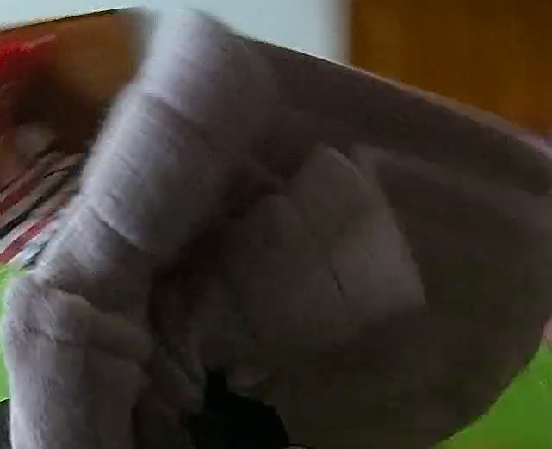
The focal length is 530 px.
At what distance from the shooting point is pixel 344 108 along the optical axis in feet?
0.361

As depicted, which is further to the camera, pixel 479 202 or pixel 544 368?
pixel 544 368

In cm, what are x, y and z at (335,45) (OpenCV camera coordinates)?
(18.6, -49.7, 144.3)

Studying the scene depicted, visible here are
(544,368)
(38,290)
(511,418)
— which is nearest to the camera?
(38,290)

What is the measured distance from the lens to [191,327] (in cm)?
9.8

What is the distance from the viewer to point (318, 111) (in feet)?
0.352

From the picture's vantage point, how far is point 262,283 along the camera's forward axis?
104 millimetres

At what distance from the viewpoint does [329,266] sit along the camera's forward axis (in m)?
0.106

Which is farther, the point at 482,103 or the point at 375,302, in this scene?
the point at 482,103

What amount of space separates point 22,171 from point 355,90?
4.958ft

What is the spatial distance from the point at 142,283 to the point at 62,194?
131.9cm

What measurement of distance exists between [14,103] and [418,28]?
3.948 ft

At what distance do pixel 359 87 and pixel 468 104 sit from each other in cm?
141.2

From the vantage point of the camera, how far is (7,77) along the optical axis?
4.530ft

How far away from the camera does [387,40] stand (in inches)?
53.79

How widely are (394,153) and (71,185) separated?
53.62 inches

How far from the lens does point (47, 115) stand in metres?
1.549

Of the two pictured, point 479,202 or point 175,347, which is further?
point 479,202

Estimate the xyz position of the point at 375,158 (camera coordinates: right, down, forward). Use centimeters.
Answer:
(2.2, -1.4, 11.4)

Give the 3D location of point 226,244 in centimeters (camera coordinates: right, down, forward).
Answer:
(-1.0, 0.4, 10.2)

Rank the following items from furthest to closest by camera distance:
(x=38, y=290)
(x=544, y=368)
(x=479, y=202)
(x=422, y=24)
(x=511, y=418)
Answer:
(x=422, y=24), (x=544, y=368), (x=511, y=418), (x=479, y=202), (x=38, y=290)

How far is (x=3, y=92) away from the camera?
1362mm

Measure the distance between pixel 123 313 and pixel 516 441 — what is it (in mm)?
361
